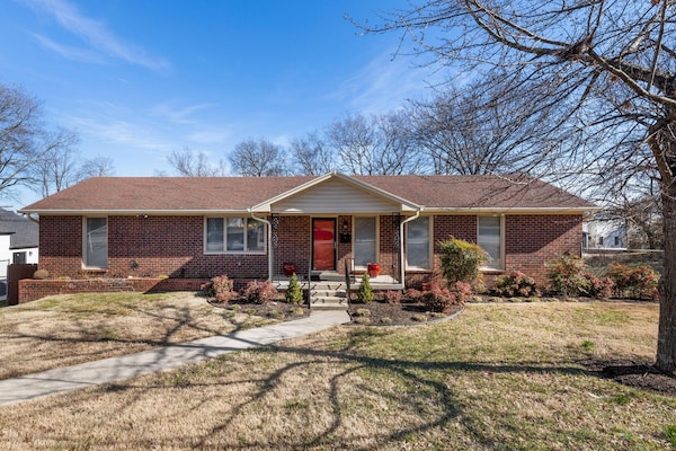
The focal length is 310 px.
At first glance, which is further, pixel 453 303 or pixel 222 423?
pixel 453 303

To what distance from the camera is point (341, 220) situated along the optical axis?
11572 mm

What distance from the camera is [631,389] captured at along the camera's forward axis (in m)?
4.36

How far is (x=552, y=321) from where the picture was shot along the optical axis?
7.75 m

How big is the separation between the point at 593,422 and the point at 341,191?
7.68m

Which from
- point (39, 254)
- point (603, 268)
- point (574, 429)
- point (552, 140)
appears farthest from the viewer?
point (603, 268)

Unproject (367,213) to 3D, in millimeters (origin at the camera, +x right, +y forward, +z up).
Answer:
(977, 10240, 381)

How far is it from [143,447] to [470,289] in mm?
9220

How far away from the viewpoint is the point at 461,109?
470 cm

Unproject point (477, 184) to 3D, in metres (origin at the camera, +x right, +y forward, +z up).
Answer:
(6.18, 13.89, 1.82)

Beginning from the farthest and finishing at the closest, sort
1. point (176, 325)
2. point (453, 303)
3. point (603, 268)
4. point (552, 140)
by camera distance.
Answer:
point (603, 268) > point (453, 303) > point (176, 325) > point (552, 140)

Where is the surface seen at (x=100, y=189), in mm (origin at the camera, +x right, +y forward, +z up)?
(-9970, 12782, 1478)

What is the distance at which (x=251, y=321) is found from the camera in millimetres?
7537

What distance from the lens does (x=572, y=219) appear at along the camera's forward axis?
11.4 meters

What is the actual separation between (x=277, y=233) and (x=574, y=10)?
956 cm

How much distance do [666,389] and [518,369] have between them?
172 centimetres

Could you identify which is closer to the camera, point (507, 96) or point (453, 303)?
point (507, 96)

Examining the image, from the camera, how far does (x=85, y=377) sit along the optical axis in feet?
15.4

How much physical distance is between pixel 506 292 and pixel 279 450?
9686 mm

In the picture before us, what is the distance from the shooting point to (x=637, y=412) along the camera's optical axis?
3815 mm

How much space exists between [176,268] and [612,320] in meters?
13.4

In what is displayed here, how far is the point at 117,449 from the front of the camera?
3127 millimetres

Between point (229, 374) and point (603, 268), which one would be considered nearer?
point (229, 374)
